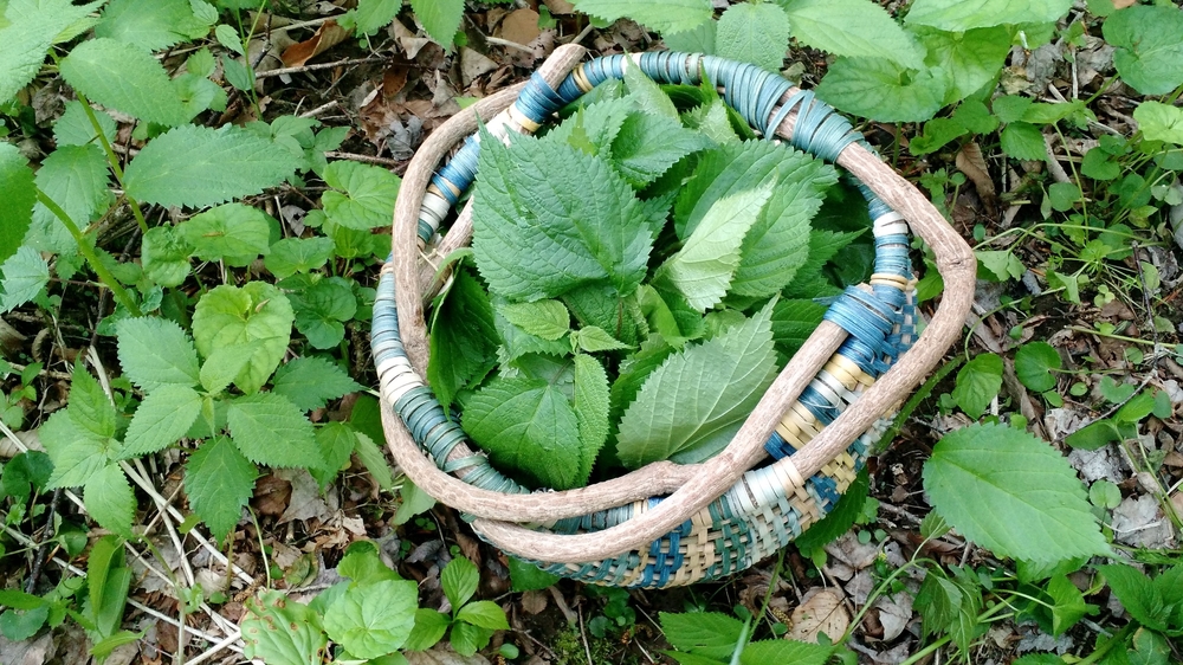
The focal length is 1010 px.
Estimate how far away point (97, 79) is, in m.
0.589
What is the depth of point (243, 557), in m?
0.697
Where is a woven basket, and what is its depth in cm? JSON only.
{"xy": [784, 419], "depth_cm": 54.2}
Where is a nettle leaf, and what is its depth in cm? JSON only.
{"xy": [555, 220], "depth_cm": 58.1}
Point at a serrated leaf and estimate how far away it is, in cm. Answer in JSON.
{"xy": [1012, 494], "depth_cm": 58.3}
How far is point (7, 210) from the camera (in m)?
0.503
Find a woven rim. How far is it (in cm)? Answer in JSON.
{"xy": [754, 426], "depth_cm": 53.1}
